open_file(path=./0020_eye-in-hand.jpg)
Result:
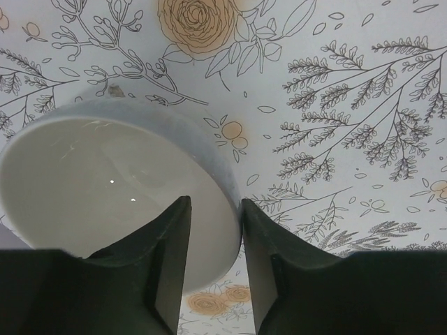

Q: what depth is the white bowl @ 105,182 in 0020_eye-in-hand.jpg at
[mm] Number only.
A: 165
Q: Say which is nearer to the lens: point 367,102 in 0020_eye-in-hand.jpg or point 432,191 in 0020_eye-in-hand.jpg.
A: point 367,102 in 0020_eye-in-hand.jpg
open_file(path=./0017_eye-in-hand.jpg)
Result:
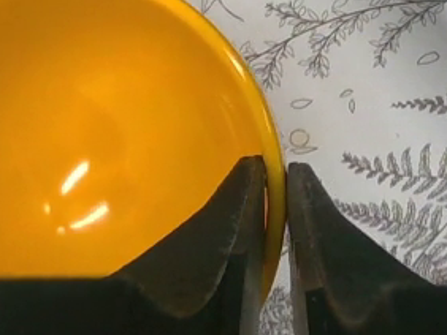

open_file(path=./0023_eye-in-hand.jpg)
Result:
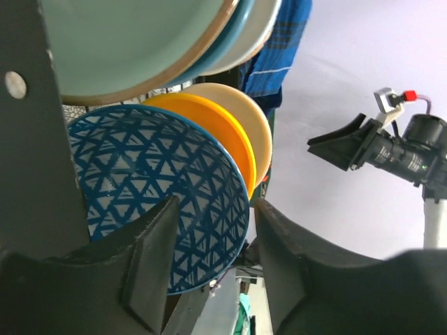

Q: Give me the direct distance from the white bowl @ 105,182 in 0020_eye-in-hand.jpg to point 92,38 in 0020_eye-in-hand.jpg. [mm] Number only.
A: 80
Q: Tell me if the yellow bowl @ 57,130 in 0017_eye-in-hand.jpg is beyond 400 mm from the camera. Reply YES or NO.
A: NO
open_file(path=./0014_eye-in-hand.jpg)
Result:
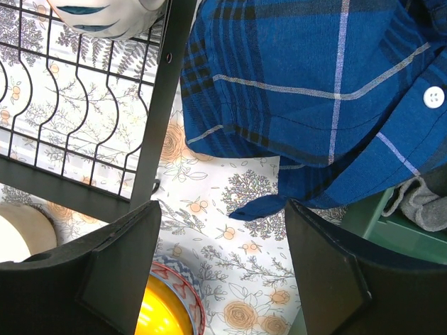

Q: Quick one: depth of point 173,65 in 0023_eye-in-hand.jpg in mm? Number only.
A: 89
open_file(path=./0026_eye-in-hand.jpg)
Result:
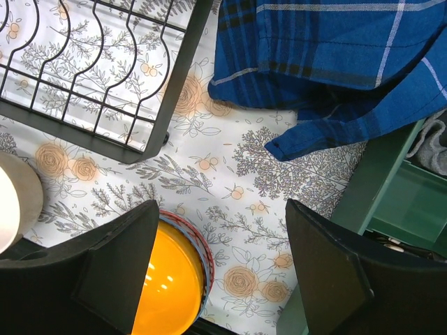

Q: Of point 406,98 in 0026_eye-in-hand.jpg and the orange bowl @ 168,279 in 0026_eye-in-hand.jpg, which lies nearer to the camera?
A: point 406,98 in 0026_eye-in-hand.jpg
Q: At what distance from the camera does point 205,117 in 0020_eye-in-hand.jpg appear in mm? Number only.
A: 163
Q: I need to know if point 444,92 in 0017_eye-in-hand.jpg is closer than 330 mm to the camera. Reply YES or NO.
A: YES
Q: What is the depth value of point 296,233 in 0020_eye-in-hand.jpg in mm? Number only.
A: 210
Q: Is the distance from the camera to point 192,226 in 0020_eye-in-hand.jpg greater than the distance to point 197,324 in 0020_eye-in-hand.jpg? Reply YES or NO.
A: NO
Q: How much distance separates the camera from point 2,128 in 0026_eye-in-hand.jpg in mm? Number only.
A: 313
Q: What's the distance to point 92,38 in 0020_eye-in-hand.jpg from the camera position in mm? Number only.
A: 144
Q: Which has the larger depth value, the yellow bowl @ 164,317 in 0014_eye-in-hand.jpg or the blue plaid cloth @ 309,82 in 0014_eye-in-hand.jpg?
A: yellow bowl
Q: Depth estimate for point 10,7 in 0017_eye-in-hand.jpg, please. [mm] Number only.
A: 158
